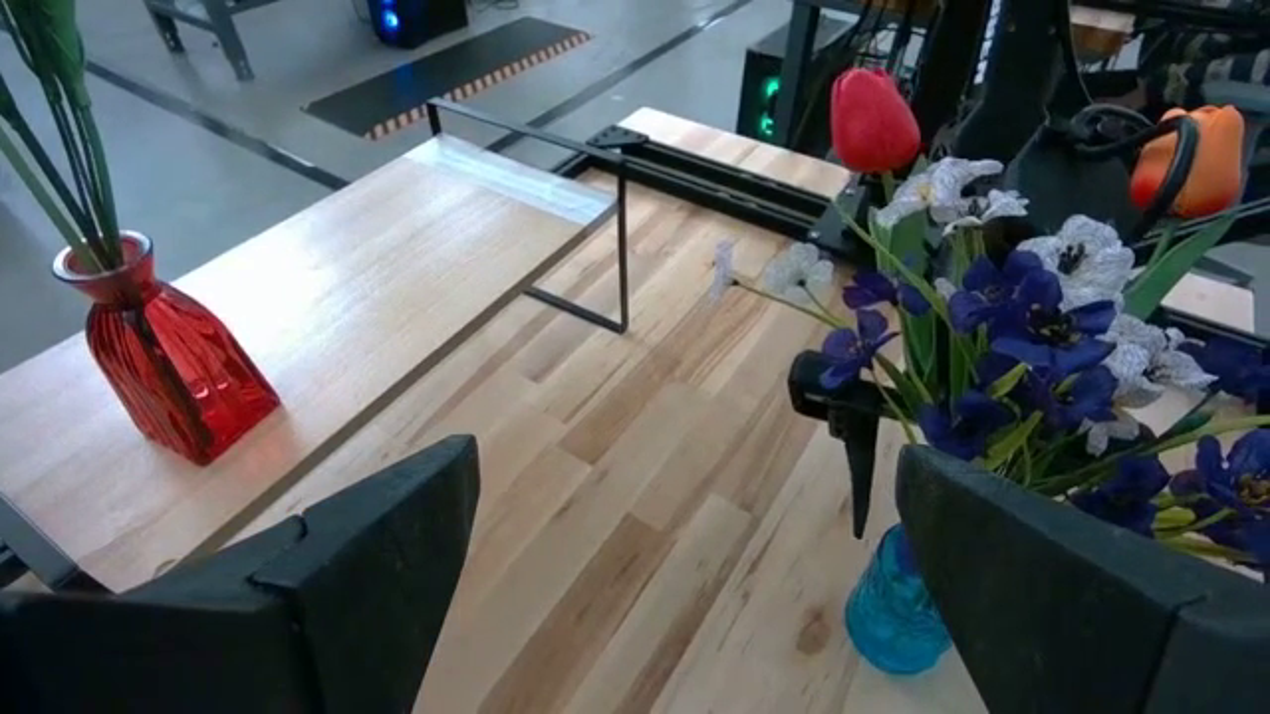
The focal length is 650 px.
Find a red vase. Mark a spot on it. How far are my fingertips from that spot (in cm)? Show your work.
Where the fingertips would meet: at (699, 474), depth: about 11.0 cm
Red vase: at (195, 393), depth: about 31.4 cm
Ahead = object depth - fingertip depth = 31.4 - 11.0 = 20.4 cm
Right of the fingertips: about -22.9 cm
Down from the fingertips: about -0.3 cm
Distance = sqrt(ahead^2 + right^2 + down^2) = sqrt(20.4^2 + (-22.9)^2 + (-0.3)^2) = 30.7 cm
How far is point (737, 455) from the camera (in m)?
0.521
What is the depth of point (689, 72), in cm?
316.0
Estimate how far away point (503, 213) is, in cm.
49.3
